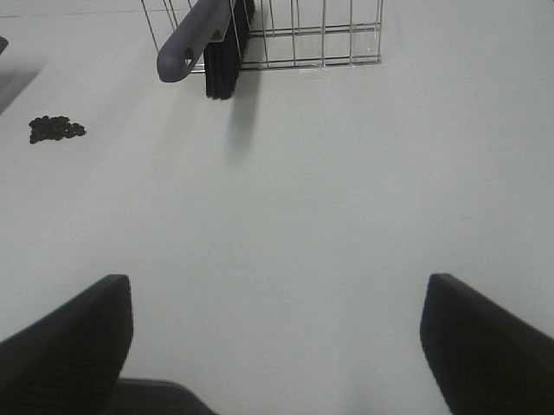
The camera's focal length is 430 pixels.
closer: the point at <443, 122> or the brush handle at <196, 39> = brush handle at <196, 39>
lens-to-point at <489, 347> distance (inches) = 3
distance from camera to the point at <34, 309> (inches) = 15
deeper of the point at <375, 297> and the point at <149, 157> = point at <149, 157>
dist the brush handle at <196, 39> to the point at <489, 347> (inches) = 15
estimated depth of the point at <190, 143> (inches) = 20
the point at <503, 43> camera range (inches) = 22
